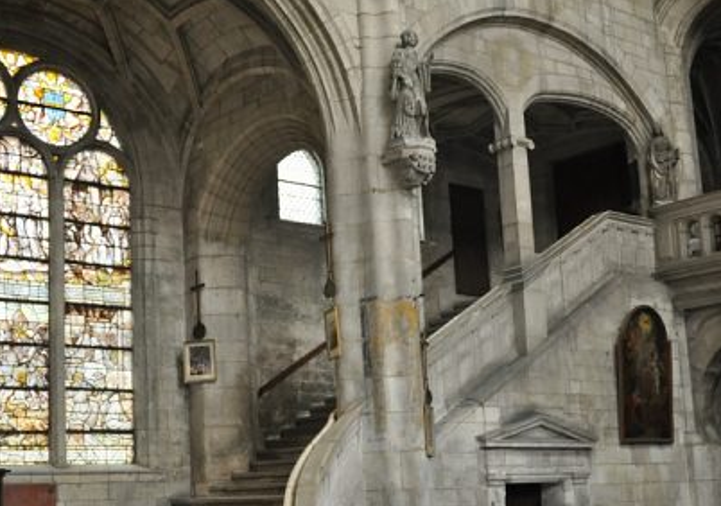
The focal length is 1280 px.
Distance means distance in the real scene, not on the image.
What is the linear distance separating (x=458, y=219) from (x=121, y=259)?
22.4ft

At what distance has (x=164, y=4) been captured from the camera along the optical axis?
1636 cm

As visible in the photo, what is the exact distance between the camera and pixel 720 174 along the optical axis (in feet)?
76.9

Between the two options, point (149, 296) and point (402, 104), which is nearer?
point (402, 104)

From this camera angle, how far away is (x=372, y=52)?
14.9 m

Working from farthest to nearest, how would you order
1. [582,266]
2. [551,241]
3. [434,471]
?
[551,241] > [582,266] > [434,471]

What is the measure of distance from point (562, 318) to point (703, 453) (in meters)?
3.38

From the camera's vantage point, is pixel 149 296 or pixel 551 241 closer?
pixel 149 296

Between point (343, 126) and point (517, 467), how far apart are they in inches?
178

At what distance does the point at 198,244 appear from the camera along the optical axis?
17357mm

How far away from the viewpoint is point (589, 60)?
61.1ft

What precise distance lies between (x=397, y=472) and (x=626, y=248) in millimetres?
5603

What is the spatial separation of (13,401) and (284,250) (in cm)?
471

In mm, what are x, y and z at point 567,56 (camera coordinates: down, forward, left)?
(-2798, 18376, -2952)

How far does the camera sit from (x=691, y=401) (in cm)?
1796

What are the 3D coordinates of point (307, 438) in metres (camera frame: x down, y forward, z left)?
(2.51, 17.22, 0.72)

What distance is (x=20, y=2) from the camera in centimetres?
1674

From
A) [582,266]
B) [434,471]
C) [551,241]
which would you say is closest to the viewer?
[434,471]

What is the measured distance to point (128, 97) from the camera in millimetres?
17644

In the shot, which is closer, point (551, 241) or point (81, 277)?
point (81, 277)

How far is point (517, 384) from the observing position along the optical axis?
1534cm

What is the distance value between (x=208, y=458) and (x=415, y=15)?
6296 mm

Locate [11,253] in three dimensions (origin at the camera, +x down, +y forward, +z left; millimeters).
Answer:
(11, 16241, 4459)
